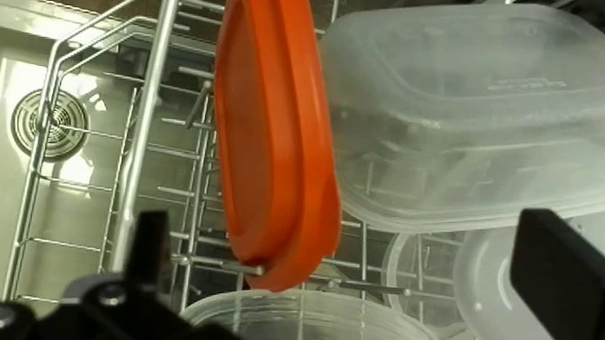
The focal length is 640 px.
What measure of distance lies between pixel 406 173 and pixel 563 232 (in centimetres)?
16.7

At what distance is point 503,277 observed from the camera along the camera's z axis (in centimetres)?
34.0

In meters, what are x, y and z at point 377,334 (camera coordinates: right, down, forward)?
(0.043, 0.096, 0.379)

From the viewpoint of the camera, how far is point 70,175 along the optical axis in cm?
69.8

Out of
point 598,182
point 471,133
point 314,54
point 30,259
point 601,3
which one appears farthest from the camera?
point 30,259

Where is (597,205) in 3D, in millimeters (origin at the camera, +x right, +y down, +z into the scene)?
(153, 19, 355)

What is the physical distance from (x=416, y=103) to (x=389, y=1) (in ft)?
2.46

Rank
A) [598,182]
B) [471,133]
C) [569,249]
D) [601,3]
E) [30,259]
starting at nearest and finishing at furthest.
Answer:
[569,249] → [471,133] → [598,182] → [601,3] → [30,259]

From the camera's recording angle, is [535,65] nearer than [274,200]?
No

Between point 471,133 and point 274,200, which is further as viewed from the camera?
point 471,133

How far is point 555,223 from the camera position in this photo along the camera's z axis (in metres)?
0.16

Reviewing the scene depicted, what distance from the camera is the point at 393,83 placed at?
32.3 cm

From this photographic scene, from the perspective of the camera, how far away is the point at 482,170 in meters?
0.32

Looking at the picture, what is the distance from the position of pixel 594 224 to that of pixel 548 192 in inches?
1.57

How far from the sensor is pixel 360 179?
32.4 cm

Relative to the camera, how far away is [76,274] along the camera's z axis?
0.68 m

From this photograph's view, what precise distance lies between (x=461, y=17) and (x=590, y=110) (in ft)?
0.30

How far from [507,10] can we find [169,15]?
0.23 m

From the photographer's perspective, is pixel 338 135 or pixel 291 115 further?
pixel 338 135

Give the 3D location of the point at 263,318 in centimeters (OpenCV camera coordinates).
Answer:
(-2.3, 8.5, 36.4)

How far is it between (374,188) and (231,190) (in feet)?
0.26

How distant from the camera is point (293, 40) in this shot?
9.58 inches

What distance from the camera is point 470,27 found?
0.38 metres
